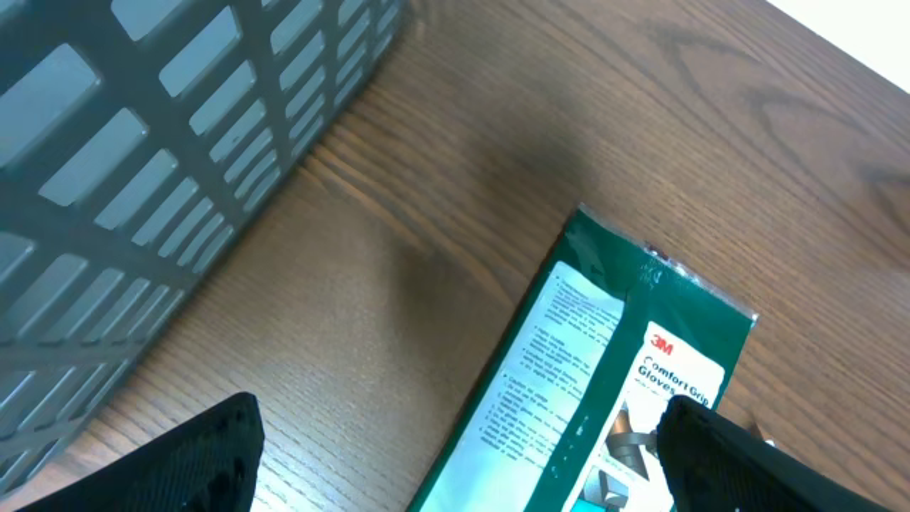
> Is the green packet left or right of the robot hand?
Right.
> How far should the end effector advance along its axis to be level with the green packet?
Approx. 0.16m.
